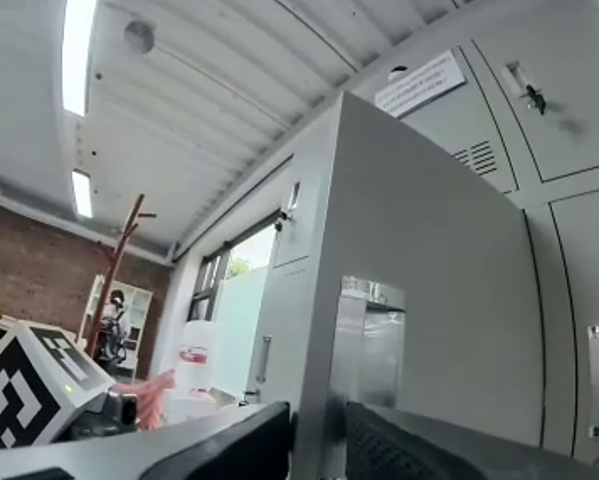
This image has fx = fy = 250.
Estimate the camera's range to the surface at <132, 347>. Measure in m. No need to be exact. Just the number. 3.6
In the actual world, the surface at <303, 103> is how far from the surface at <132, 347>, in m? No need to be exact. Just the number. 4.3
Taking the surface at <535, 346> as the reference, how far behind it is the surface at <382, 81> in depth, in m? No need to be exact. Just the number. 1.2
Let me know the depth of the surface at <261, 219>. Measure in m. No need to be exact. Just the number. 2.9
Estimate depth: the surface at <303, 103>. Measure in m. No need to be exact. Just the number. 1.9
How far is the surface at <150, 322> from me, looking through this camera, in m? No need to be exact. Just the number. 3.9
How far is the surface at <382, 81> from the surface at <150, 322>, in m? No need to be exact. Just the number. 4.6
